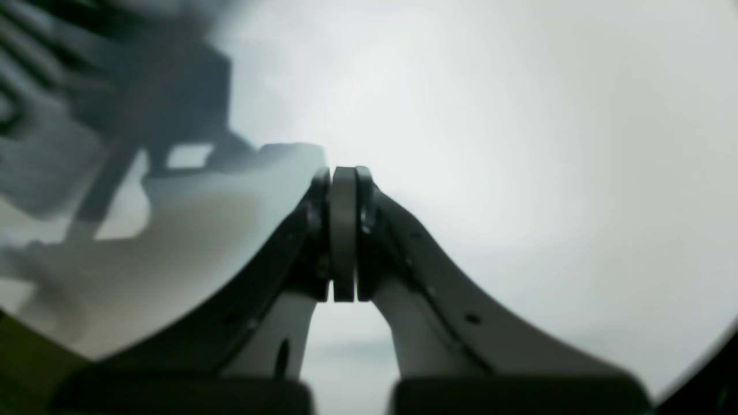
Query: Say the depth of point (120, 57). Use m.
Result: 0.095
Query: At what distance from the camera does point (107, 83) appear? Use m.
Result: 0.098
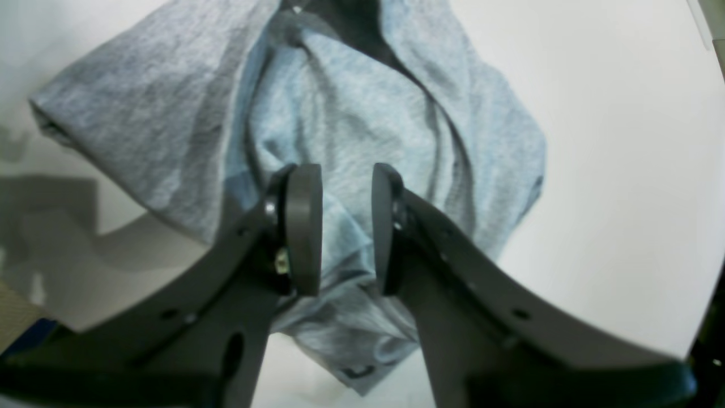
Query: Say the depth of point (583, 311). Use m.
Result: 0.293
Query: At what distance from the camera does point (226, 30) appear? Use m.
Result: 0.137
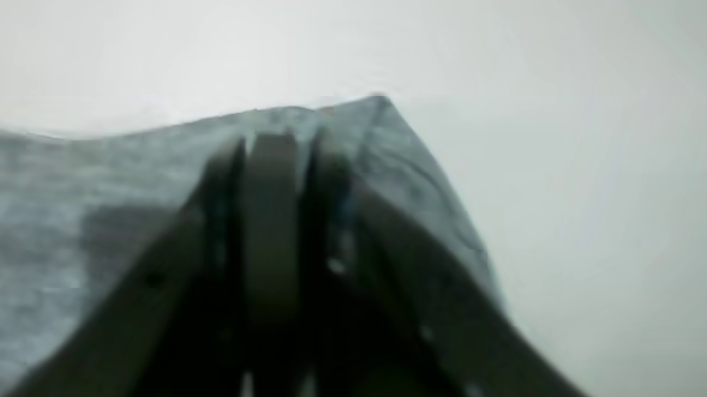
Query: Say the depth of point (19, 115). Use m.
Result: 0.142
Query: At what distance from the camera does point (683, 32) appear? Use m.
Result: 0.174
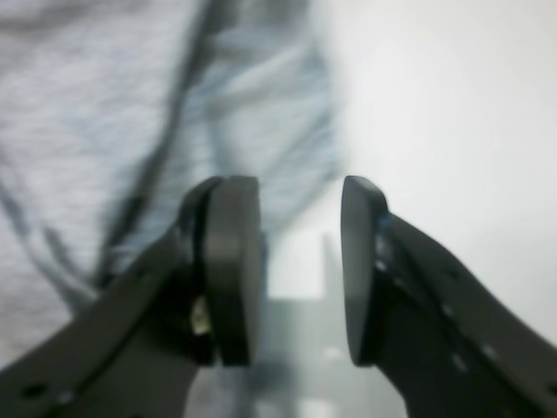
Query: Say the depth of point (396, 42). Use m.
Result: 0.177
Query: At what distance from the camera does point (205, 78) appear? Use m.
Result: 0.179
